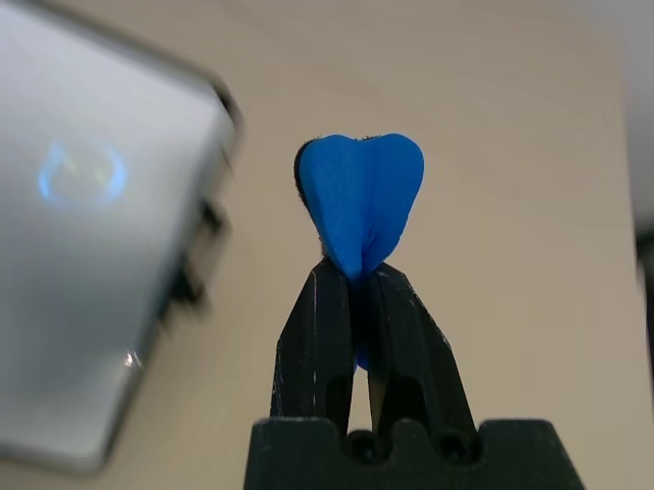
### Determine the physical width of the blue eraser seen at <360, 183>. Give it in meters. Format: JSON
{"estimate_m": 0.029}

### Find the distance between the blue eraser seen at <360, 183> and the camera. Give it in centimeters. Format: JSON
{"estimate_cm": 11.0}

